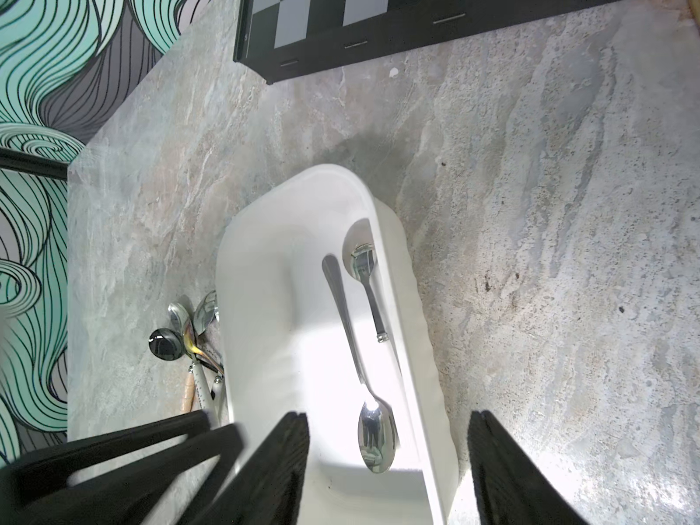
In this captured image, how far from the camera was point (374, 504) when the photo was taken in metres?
0.23

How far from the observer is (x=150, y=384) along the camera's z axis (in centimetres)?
44.3

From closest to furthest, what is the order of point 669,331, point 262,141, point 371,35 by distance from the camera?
point 669,331
point 371,35
point 262,141

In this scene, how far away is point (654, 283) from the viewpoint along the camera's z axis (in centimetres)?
13.8

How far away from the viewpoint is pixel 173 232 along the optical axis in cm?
42.0

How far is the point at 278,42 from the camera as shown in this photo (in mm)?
259

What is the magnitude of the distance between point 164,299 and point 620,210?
1.614ft

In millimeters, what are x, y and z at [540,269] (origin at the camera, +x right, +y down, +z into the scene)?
(117, 4, 169)

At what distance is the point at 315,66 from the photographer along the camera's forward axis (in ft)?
0.90

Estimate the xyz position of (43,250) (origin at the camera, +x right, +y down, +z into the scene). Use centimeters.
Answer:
(-62.3, -2.4, 67.5)

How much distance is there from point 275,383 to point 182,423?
0.10 metres

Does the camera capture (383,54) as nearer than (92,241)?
Yes

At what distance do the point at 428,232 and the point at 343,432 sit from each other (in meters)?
0.17

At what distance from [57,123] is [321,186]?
2.183 feet

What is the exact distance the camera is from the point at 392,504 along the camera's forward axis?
22.0cm

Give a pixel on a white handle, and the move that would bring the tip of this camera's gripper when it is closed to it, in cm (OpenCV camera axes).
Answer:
(375, 309), offset (1.1, -1.6, 13.7)

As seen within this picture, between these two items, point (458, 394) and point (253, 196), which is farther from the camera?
point (253, 196)

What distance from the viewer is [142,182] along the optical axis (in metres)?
0.47

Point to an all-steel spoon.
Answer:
(349, 336)
